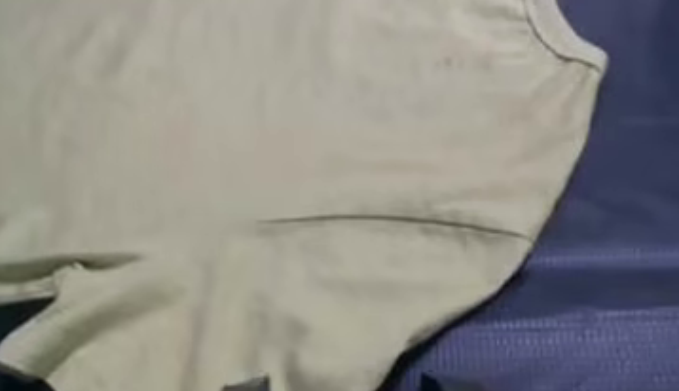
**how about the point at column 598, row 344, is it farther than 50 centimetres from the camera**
no

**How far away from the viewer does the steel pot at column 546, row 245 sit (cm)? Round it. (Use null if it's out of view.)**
null

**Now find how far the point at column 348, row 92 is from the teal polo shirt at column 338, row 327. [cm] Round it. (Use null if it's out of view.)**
null

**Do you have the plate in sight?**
no

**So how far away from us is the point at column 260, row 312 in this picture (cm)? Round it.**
27 centimetres.

